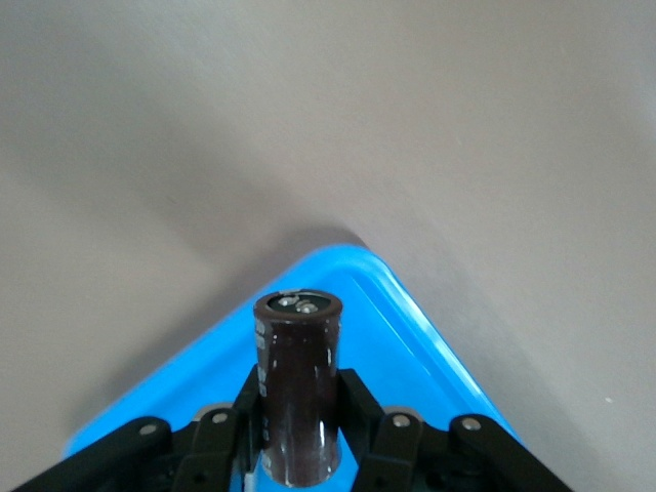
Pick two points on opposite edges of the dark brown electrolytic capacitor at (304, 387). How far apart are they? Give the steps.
True span ≈ 2.5 cm
Opposite edges: (259, 387), (336, 387)
Span in pixels = 336 - 259 = 77 px
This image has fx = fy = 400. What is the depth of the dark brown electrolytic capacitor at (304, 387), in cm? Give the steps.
Depth = focal length · true span / span in pixels = 400 · 2.5 / 77 = 13.0 cm
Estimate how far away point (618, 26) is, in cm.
25.0
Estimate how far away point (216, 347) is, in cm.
24.8
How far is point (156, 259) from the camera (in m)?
0.268
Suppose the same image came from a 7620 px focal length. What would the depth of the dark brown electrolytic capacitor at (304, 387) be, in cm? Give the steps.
Depth = focal length · true span / span in pixels = 7620 · 2.5 / 77 = 247.4 cm
